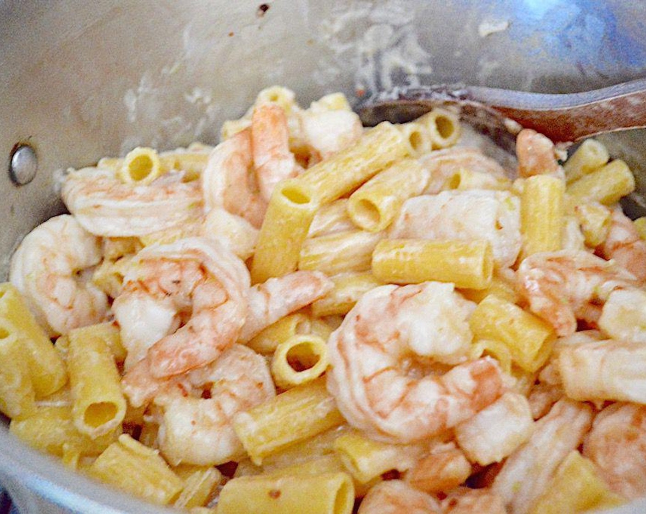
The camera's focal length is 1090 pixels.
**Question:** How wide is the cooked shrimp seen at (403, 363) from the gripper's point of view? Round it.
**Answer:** 5 centimetres

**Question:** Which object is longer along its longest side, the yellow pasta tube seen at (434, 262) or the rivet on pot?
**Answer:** The yellow pasta tube

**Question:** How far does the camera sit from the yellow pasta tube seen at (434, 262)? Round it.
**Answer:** 34 centimetres

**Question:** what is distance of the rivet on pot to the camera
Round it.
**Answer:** 36 centimetres

